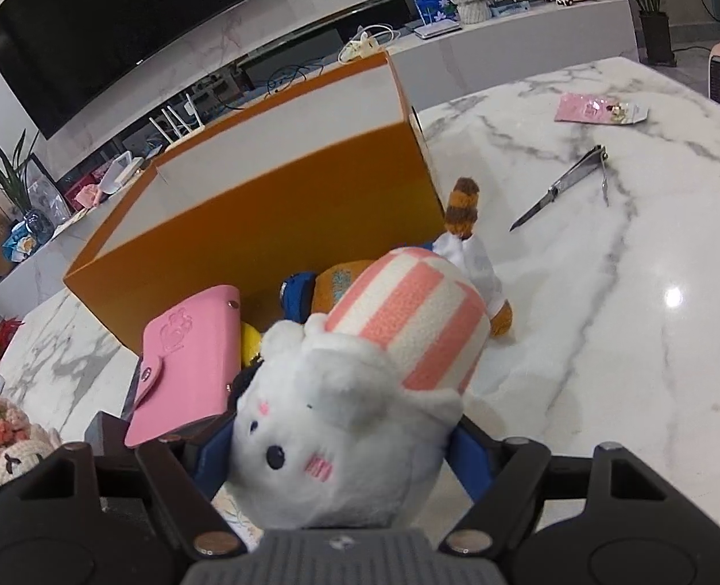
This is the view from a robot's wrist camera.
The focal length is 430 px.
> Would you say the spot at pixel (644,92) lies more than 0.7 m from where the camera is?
no
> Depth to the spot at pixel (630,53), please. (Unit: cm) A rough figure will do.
121 cm
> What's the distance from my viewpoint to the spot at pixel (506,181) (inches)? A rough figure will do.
13 in
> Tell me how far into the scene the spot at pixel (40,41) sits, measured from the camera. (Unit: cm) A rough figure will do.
114 cm
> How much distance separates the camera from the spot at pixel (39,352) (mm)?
512 mm
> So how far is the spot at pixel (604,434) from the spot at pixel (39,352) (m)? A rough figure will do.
0.69 m
